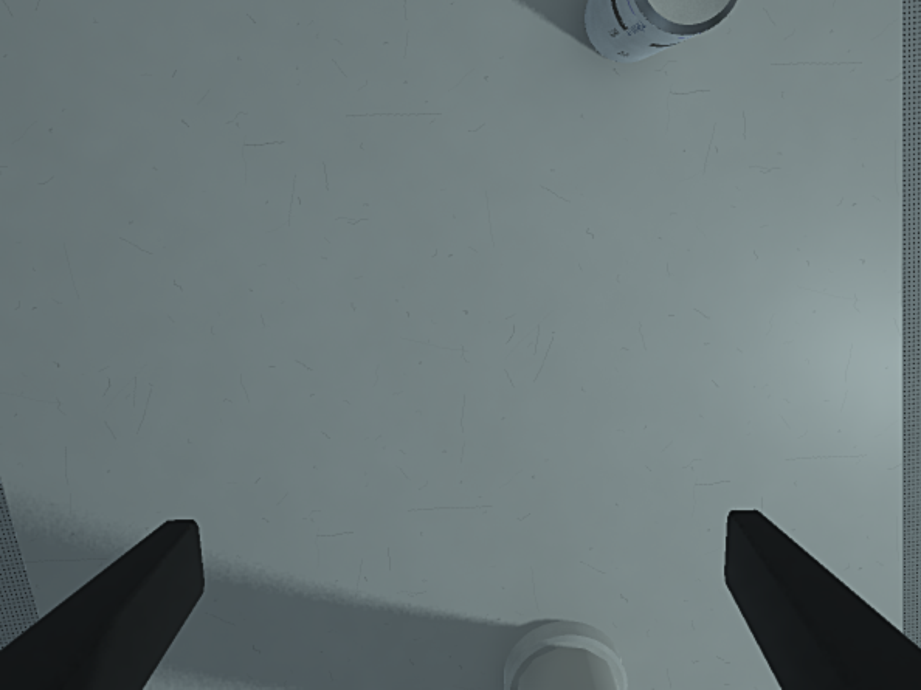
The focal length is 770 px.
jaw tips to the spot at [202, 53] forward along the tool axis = 0.357 m
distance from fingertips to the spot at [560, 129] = 0.382 m
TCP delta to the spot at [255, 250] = 0.147 m left, then 0.013 m up, then 0.358 m forward
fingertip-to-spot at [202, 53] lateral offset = 0.170 m left
